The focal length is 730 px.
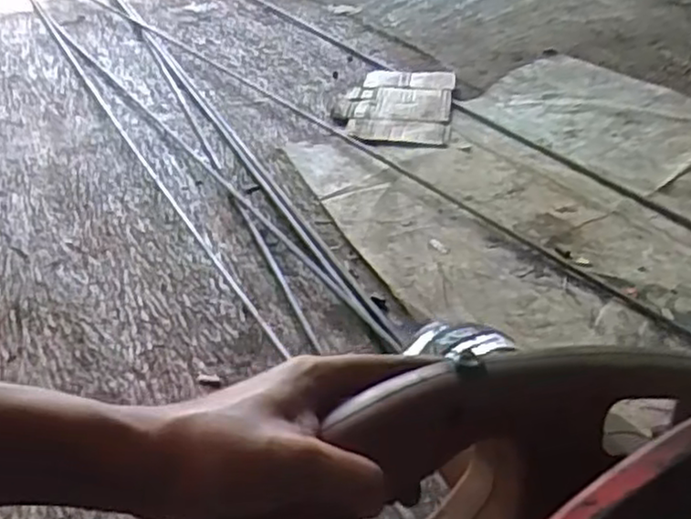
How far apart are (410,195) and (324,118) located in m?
0.41

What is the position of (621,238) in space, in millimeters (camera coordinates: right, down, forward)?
(466, -36, 1233)

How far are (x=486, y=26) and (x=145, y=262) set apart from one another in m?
1.34

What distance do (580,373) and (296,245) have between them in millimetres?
912

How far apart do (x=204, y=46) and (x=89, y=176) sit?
813mm

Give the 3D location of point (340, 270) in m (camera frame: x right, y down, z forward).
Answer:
(-0.007, 0.017, 1.185)

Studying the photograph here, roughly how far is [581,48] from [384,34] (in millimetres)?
598

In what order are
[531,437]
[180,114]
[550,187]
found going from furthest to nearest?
[180,114]
[550,187]
[531,437]

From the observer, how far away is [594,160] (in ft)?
4.89

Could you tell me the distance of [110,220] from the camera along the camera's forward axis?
4.322ft

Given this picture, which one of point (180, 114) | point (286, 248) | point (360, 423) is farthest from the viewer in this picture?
point (180, 114)

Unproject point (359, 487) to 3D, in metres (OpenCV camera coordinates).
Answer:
(0.006, 0.092, 0.295)

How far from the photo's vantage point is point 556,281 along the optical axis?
1.14m

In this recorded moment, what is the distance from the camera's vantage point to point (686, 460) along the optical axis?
0.29 meters

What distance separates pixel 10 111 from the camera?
1.74m

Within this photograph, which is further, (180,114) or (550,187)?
(180,114)

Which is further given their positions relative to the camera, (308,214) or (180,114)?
(180,114)

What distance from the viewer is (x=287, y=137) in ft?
5.31

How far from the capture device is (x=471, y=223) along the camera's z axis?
51.33 inches

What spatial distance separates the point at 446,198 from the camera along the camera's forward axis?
137.3 centimetres

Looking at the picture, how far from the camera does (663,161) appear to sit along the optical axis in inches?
56.93

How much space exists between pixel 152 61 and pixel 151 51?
6.0 centimetres

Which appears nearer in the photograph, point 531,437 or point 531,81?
point 531,437
